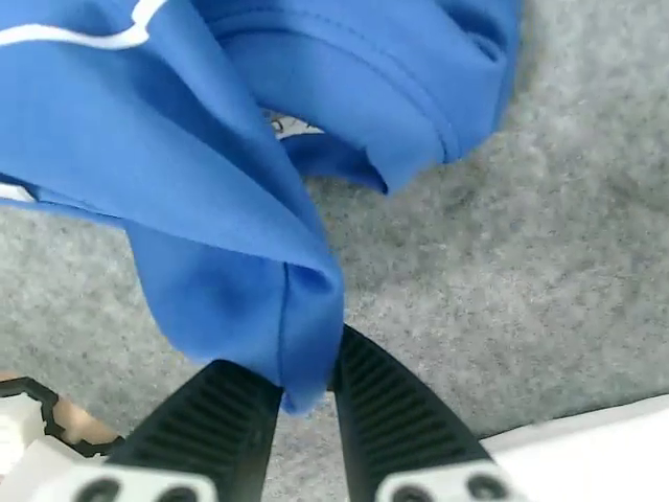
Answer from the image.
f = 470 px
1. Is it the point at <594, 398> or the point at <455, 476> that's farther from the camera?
The point at <594, 398>.
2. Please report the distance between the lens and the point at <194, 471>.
About 7.9 cm.
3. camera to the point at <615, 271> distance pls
About 16.8 cm.
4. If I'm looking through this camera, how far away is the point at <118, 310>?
About 19.9 cm.
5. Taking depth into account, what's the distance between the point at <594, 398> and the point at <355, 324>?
About 10.5 cm.
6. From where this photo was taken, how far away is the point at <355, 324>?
About 19.1 cm.
